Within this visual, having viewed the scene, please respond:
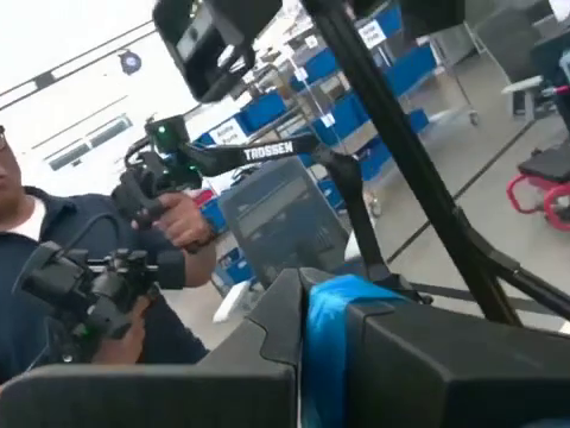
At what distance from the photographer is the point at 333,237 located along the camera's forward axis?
1.825 m

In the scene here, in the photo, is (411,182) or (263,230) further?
(263,230)

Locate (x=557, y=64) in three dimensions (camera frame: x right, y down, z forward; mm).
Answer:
(1414, -776, 2079)

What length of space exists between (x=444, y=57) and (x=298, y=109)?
7.122 ft

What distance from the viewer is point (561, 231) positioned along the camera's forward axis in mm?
2116

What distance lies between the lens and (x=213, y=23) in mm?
177

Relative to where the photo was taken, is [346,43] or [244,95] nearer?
[346,43]

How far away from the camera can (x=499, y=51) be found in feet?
8.562

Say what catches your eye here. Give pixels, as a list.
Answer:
- person (11, 239)

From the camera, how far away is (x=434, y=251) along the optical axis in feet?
8.697

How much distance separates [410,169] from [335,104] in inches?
131.46

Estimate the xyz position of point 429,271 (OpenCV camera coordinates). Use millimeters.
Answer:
(907, 365, 2478)

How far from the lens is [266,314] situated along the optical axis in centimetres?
7.6

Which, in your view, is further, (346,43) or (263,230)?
(263,230)

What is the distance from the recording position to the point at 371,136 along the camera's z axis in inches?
151.87

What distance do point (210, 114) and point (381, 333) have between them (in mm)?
3443

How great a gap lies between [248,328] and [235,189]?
69.93 inches

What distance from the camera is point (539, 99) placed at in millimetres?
2520
